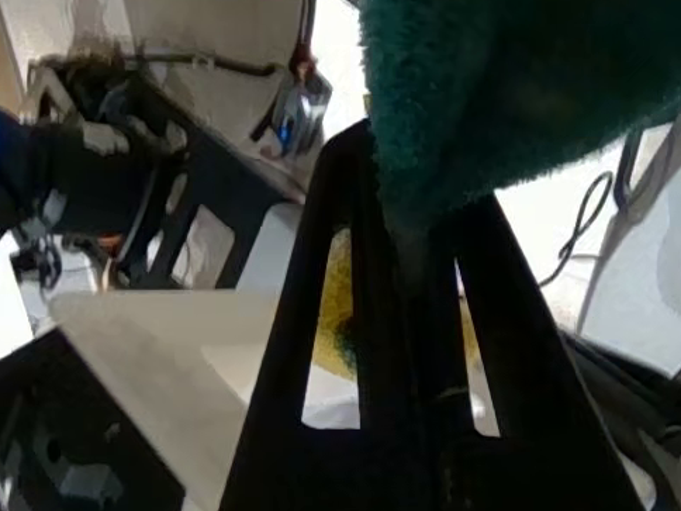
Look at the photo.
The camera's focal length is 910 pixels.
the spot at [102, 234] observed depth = 65.5 centimeters.
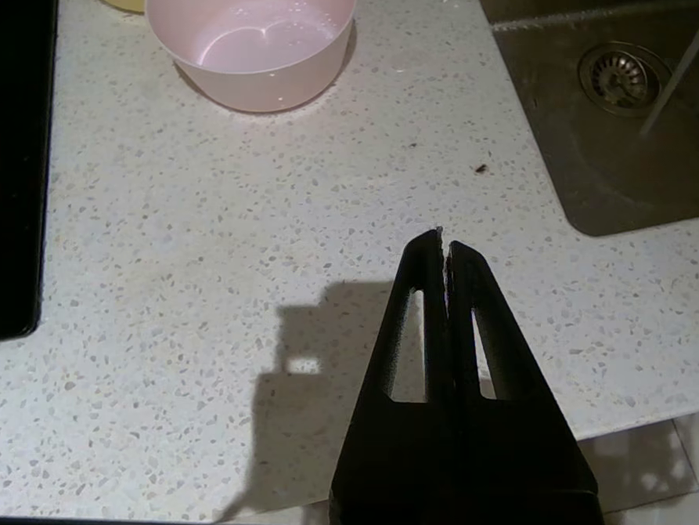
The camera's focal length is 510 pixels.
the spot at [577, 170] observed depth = 53.7 centimeters.
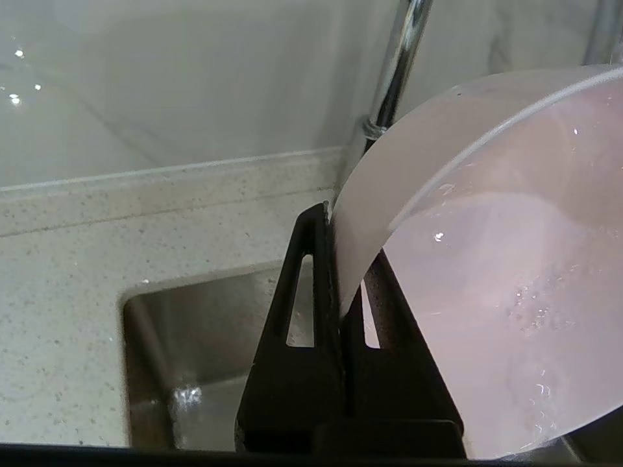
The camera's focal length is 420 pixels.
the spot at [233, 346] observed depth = 49.5 centimeters.
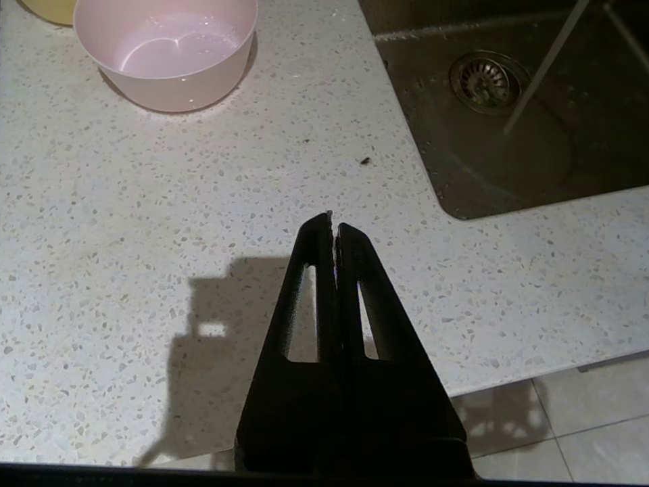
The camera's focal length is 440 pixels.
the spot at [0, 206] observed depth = 27.1 centimeters.
